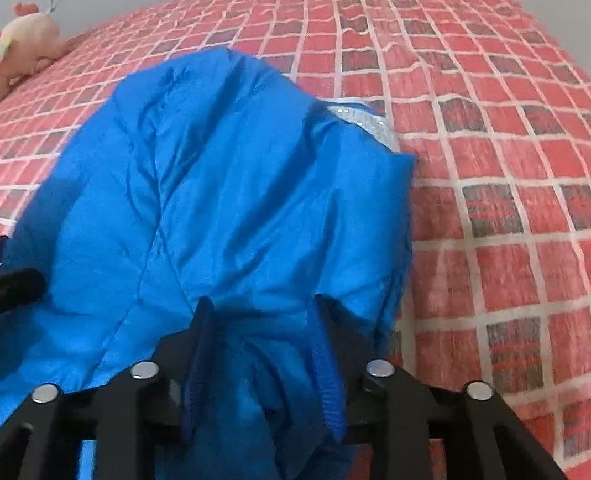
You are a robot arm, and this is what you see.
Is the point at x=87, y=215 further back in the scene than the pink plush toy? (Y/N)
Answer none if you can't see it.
N
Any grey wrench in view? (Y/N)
N
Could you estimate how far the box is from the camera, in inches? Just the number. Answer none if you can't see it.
none
